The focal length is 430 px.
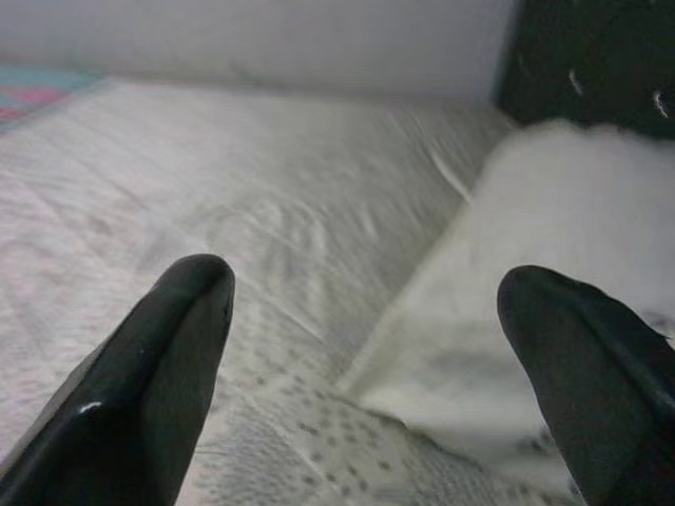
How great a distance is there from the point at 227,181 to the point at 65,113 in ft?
1.767

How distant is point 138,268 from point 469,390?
390 millimetres

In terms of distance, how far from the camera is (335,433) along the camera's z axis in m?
0.342

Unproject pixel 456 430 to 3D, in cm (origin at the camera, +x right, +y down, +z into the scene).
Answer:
(8.6, 13.4, 32.3)

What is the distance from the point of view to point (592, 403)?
0.071 metres

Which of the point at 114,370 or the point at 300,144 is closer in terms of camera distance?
the point at 114,370

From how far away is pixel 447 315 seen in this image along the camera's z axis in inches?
13.54

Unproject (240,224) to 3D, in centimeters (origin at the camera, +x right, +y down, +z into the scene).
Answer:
(-14.4, -4.1, 61.7)

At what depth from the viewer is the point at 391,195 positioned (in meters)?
0.752

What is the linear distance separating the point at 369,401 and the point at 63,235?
0.448 metres

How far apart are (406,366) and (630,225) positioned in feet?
0.764

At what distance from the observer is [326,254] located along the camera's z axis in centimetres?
57.0

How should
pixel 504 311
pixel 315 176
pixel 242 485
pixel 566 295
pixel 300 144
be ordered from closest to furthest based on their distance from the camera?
pixel 566 295
pixel 504 311
pixel 242 485
pixel 315 176
pixel 300 144

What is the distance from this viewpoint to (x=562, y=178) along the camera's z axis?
1.608 ft

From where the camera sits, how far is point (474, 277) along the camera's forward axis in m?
0.358

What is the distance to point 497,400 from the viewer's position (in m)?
0.315

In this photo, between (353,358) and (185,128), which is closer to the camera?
(353,358)

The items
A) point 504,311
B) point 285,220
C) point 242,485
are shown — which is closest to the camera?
point 504,311

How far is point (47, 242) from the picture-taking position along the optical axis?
1.748 feet

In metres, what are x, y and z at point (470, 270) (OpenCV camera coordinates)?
(0.110, 0.015, 0.365)

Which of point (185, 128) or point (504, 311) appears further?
point (185, 128)

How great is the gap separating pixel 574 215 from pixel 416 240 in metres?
0.254

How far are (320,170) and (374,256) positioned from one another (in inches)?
11.98
